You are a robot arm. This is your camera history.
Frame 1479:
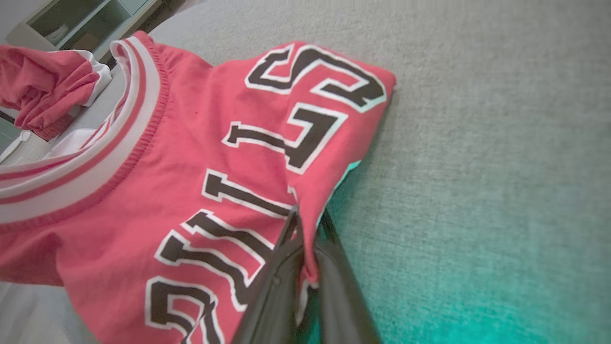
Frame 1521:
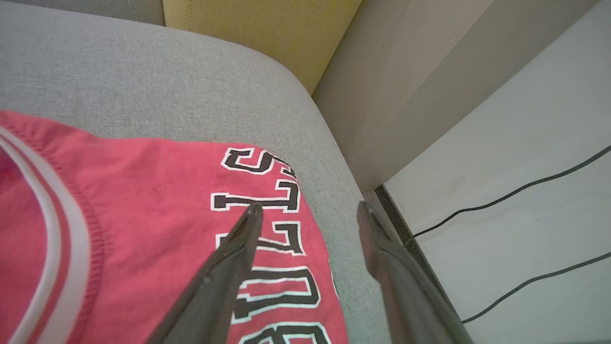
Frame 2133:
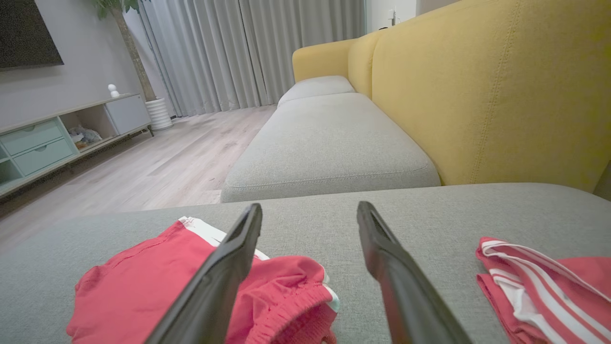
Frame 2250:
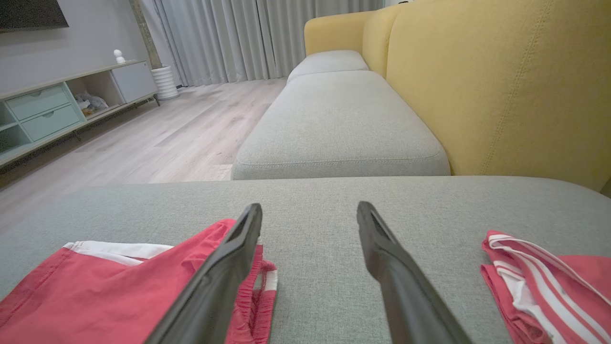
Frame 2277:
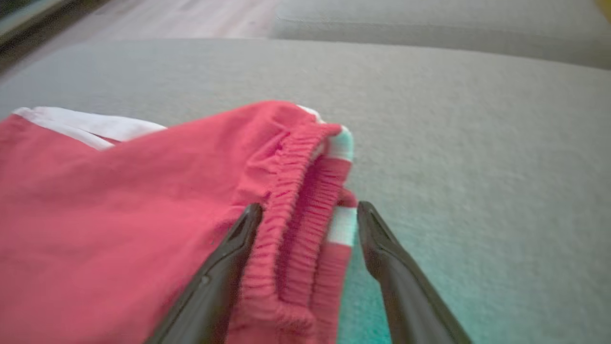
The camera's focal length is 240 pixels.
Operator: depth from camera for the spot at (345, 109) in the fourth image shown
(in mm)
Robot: 765 millimeters.
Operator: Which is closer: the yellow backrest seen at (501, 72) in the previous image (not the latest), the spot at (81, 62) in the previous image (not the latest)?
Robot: The yellow backrest seen at (501, 72) in the previous image (not the latest).
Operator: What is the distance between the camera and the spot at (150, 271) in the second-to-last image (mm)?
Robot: 231 millimeters.
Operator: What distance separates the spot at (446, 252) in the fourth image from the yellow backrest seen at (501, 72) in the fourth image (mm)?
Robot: 383 millimeters.
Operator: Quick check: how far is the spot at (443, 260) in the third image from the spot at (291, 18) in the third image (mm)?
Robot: 3637 millimeters.
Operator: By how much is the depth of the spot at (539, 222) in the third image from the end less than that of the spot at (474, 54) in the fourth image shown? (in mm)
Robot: 204 millimeters.
